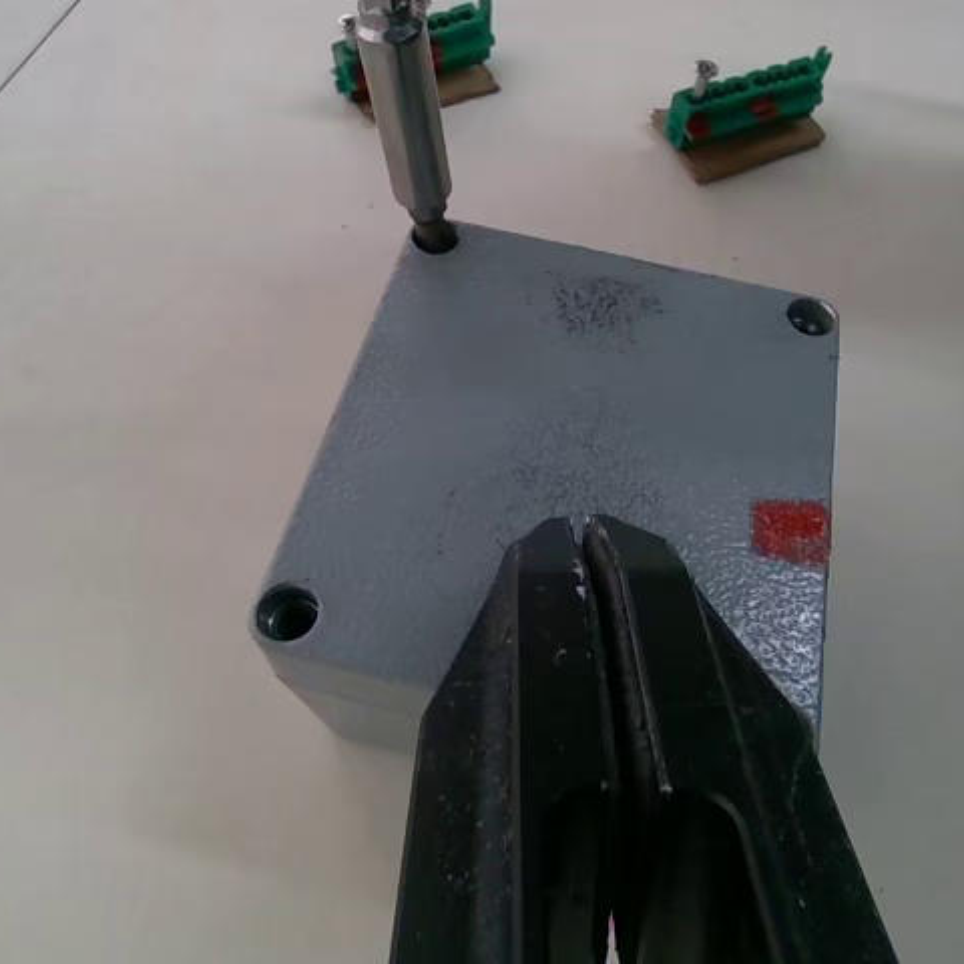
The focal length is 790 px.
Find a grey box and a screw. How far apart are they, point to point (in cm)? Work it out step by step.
Grey box: pixel (535, 380), depth: about 11.7 cm
Screw: pixel (705, 71), depth: about 20.0 cm
Offset in the image plane: about 10.1 cm
Depth offset = 20.0 - 11.7 = 8.3 cm
Total distance = sqrt(offset in the image plane^2 + depth offset^2) = sqrt(10.1^2 + 8.3^2) = 13.1 cm
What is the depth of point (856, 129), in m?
0.228
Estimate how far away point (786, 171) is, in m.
0.219
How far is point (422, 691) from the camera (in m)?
0.094
